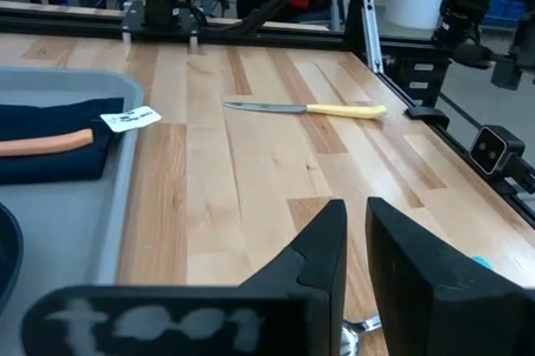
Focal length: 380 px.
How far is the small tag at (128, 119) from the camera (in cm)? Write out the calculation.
Physical size ~ 4.8 cm
Endpoints: (107, 124), (157, 114)
Size in pixels = sqrt((157 - 107)**2 + (124 - 114)**2) = 51 px
Distance from the camera = focal length * physical size / size in pixels = 380 * 4.8 / 51 = 35.8 cm
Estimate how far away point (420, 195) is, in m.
0.394
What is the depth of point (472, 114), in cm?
277.7
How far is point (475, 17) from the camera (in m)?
0.816
